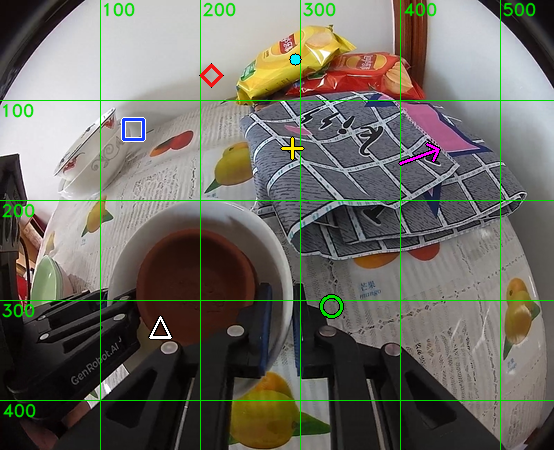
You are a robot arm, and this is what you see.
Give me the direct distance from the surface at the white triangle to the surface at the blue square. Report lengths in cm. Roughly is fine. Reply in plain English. I'd say 47 centimetres.
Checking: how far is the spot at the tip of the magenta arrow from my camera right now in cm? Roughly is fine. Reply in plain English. It's about 15 centimetres away.
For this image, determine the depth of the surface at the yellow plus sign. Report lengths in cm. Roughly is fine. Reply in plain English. 15 centimetres from the camera.
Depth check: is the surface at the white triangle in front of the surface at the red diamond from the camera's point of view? Yes
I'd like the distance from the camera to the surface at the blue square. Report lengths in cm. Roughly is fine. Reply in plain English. About 36 centimetres.
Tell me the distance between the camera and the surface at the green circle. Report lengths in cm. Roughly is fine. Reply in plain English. Roughly 14 centimetres.
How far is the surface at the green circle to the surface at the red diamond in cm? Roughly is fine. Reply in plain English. They're about 44 centimetres apart.
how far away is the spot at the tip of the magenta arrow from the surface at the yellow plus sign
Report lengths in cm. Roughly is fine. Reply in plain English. The distance is about 15 centimetres.
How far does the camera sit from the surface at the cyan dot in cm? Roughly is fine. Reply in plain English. 21 centimetres.
